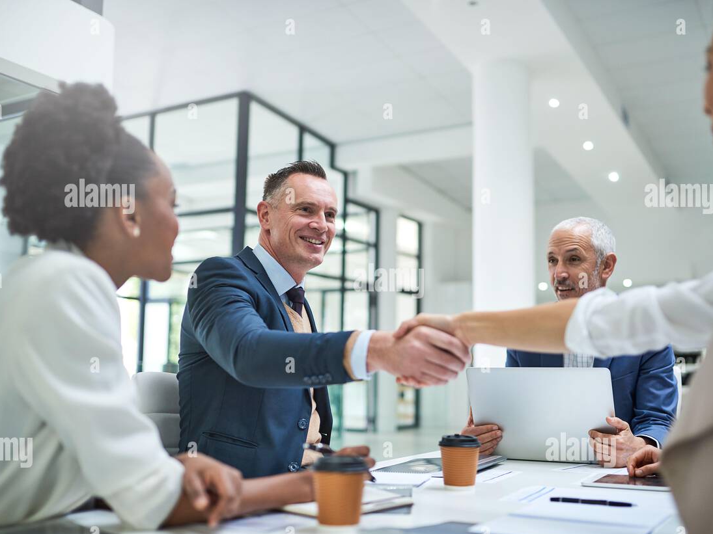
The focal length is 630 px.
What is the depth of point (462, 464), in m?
1.478
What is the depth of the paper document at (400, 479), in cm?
161.5
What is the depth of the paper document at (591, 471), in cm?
181.0
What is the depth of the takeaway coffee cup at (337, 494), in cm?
104.9
